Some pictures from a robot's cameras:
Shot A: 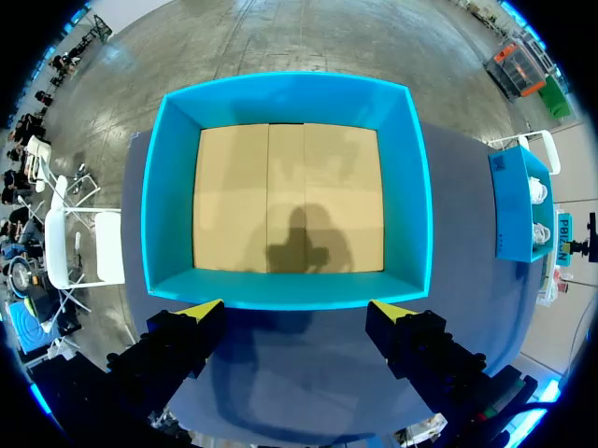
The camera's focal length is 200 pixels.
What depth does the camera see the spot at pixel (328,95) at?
Approximately 24.9 cm.
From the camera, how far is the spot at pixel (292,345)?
Estimated at 34.3 cm.
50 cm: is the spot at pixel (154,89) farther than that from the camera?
yes
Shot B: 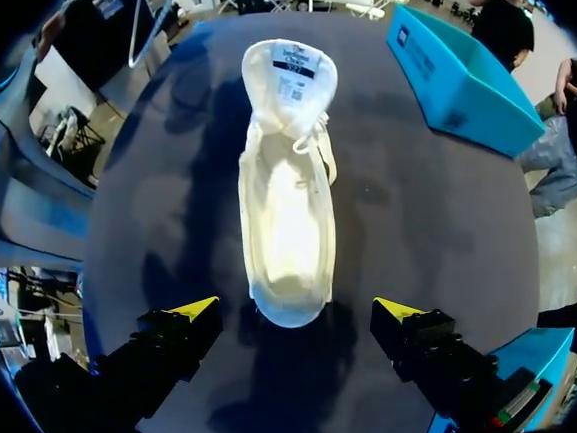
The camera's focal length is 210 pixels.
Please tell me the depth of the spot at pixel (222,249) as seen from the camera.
Close to 25.0 cm.
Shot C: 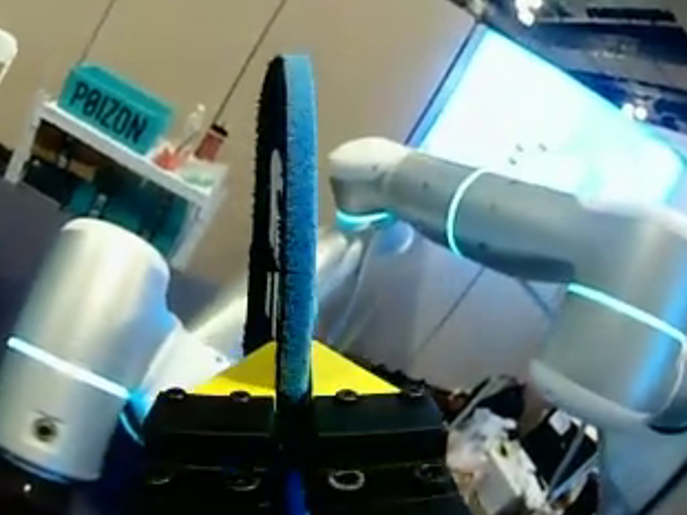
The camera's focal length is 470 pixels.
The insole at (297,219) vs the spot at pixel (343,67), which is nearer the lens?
The insole at (297,219) is nearer the lens.
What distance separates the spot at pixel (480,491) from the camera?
Depth: 214.0 cm.
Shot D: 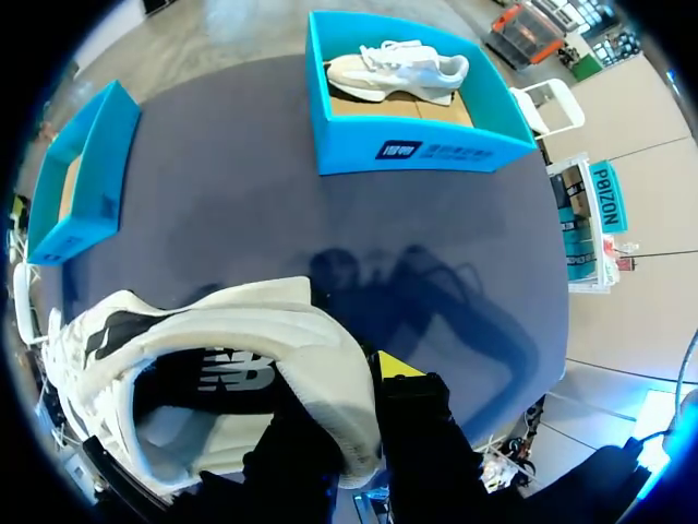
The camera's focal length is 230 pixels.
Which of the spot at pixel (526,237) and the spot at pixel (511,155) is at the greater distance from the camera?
The spot at pixel (526,237), I'd say.
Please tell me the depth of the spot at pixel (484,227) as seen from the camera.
Maybe 40.6 cm.
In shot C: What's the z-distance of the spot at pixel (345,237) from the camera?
It's about 61.2 cm away.
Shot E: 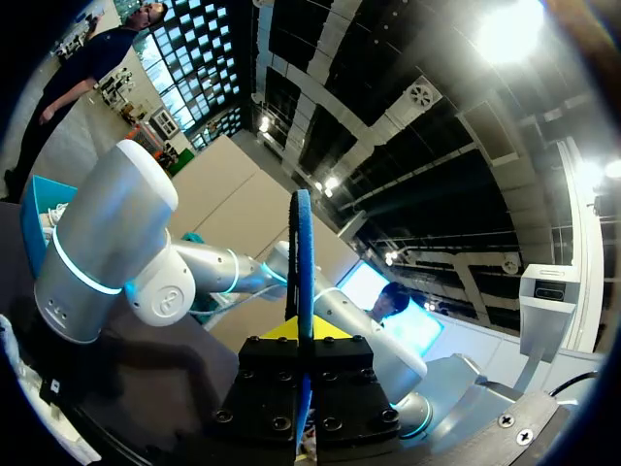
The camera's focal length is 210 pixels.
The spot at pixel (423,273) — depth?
That's 784.5 cm.
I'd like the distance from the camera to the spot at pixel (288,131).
It's about 762.3 cm away.
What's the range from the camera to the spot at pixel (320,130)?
Roughly 652.5 cm.
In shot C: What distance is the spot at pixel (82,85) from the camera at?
Roughly 137.6 cm from the viewpoint.
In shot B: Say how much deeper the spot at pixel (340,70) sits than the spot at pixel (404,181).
Roughly 7.8 cm farther from the camera.
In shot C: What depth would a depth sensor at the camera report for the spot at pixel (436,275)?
About 252.2 cm.
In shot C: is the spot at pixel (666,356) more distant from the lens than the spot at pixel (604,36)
no
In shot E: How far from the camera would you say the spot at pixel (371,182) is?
About 682.0 cm.
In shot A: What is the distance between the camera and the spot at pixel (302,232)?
Roughly 33.9 cm from the viewpoint.
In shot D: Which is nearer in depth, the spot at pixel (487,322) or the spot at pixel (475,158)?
It looks like the spot at pixel (475,158) is nearer.
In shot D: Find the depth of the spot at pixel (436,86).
About 32.8 cm from the camera.
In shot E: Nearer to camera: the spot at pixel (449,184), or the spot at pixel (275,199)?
It's the spot at pixel (275,199).
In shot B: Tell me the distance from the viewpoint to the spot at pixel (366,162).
Maybe 27.5 cm.
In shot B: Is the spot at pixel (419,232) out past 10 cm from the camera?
yes
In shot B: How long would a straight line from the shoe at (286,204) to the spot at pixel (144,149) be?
29.5 cm or so.
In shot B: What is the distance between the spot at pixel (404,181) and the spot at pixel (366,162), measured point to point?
Approximately 6.2 cm.
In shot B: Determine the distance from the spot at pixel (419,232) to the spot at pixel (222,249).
roughly 25.7 cm
